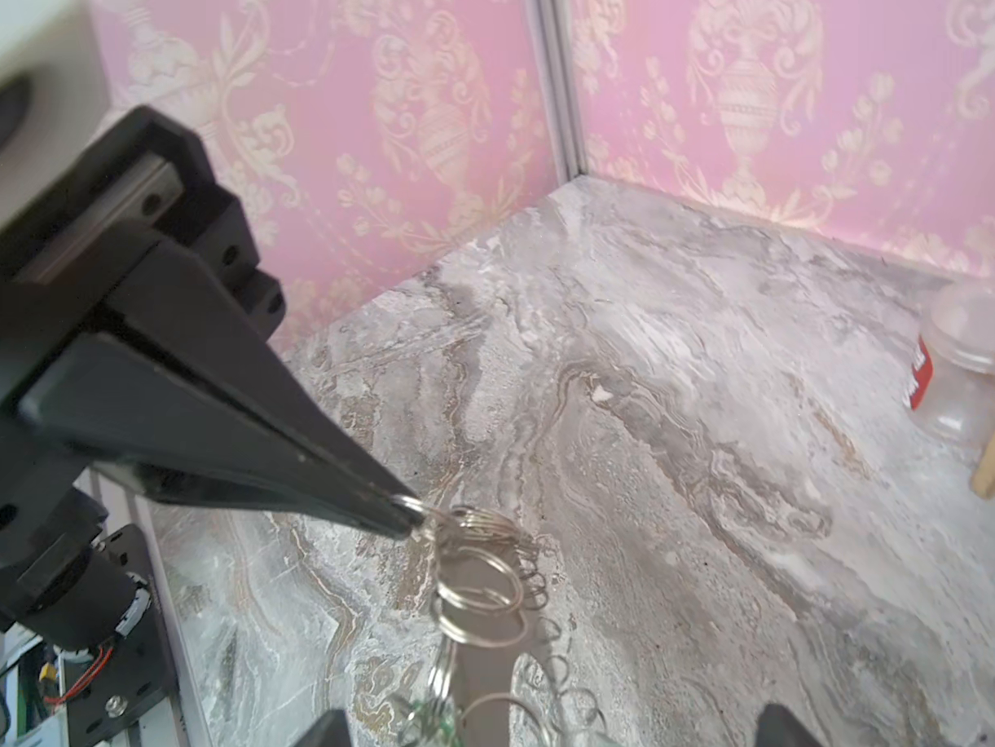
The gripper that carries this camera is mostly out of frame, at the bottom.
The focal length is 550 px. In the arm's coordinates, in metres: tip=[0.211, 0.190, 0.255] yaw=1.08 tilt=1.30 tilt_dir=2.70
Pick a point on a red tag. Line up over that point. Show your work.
Red tag: pixel (922, 355)
Going straight down, the gripper lands: below the picture
Offset right in the picture ≈ 0.243 m
Offset up in the picture ≈ 0.284 m
Picture right, in the arm's axes = (cos(yaw), sin(yaw)) = (cos(1.08), sin(1.08)) = (0.471, 0.882)
Picture up, in the arm's axes = (-sin(yaw), cos(yaw)) = (-0.882, 0.471)
Move = offset right × picture right + offset up × picture up = 0.243 × (0.471, 0.882) + 0.284 × (-0.882, 0.471) = (-0.136, 0.348) m
Target = tip + move = (0.211, 0.190) + (-0.136, 0.348) = (0.075, 0.538) m
Distance to move = √((-0.136)² + 0.348²) = 0.374 m
Lined up before moving (within 0.02 m)? 0.374 ≥ 0.02, so no
